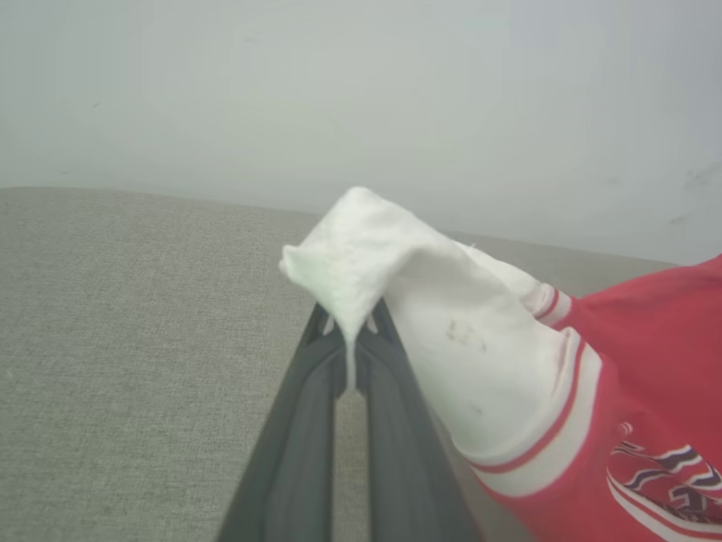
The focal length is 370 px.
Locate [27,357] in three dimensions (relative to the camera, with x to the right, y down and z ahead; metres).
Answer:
(-0.214, 0.056, 0.232)

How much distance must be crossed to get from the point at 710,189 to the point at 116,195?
39.92 inches

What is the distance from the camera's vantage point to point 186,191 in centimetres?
60.8

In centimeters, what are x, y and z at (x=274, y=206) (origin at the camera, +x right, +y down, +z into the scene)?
(-15.0, -11.2, 63.6)

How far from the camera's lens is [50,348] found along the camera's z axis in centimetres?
24.0

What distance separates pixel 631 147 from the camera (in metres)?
0.626

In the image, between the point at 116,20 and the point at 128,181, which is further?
the point at 128,181

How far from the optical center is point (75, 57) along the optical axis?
0.478 m

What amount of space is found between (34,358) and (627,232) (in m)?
0.919

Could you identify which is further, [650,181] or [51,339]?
[650,181]

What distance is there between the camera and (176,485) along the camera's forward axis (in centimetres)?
19.1

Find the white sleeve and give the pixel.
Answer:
(365, 264)

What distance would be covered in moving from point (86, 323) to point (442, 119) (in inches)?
20.69

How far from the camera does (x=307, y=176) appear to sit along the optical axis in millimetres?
608

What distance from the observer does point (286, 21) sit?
473 mm

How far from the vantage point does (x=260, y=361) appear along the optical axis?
0.261 m

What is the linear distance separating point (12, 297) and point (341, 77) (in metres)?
0.455

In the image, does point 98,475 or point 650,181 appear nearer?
point 98,475
